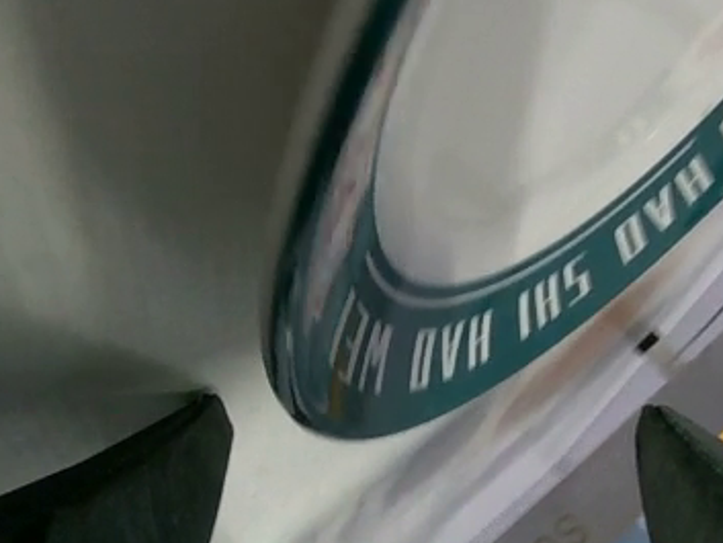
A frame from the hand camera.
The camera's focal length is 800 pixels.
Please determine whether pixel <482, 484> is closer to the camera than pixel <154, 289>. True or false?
false

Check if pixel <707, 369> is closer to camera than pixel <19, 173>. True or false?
false

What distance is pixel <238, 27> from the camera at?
89mm

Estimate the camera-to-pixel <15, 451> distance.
120mm

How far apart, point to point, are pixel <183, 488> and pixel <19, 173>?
63mm

